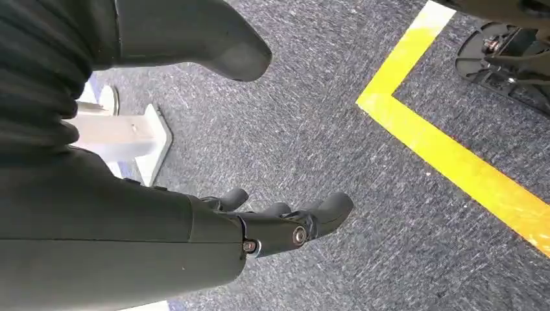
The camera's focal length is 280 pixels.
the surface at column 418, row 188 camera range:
569 mm.
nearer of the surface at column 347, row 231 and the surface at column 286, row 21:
The surface at column 347, row 231.
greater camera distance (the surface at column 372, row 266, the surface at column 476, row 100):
The surface at column 372, row 266.
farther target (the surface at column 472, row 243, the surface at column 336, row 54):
The surface at column 336, row 54.
